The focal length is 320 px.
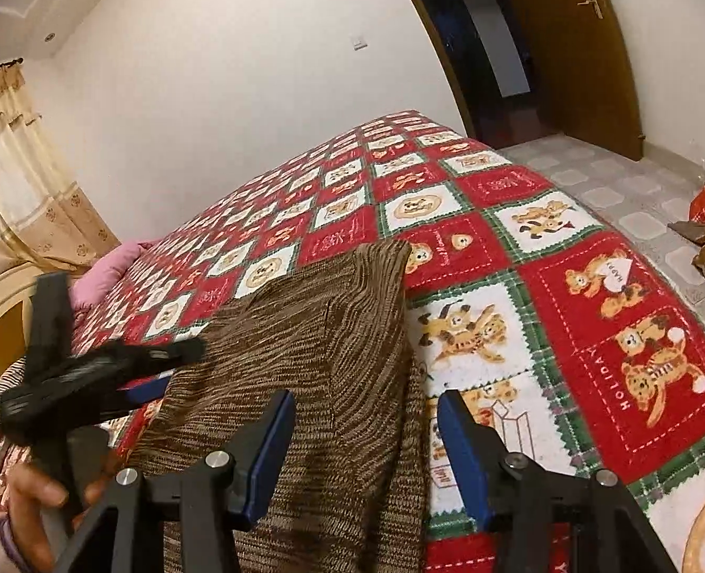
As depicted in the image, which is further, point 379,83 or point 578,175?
point 379,83

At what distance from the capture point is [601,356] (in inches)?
4.81

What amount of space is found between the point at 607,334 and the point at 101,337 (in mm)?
932

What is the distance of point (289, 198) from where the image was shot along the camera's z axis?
0.62 meters

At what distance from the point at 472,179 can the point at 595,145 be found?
7.220 ft

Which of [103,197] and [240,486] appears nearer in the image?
[240,486]

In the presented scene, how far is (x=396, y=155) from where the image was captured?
531 mm

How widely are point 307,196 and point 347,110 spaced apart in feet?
5.21

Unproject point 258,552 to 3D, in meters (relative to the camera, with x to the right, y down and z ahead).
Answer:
(-0.043, 0.114, 0.101)

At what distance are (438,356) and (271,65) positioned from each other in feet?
6.98

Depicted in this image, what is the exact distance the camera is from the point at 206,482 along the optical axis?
0.06 m

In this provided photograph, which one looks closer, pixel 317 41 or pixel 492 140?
pixel 317 41

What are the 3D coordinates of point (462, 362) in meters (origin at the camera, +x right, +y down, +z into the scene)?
(0.059, 0.040, 0.164)

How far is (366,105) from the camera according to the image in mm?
1837

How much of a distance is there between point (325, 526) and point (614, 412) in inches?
5.27

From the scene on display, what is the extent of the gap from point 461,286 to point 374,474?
5.43 inches

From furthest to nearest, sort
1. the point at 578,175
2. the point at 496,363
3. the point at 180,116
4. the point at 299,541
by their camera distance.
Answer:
1. the point at 180,116
2. the point at 578,175
3. the point at 496,363
4. the point at 299,541

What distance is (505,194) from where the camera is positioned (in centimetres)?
28.5

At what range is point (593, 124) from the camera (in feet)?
5.02

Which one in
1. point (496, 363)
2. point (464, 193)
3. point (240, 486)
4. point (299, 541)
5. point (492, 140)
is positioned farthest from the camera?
point (492, 140)

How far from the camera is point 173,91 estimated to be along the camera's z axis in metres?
1.61

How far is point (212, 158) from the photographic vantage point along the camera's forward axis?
1.89 metres

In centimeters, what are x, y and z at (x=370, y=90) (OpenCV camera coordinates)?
(10.4, -124.2, 178.7)
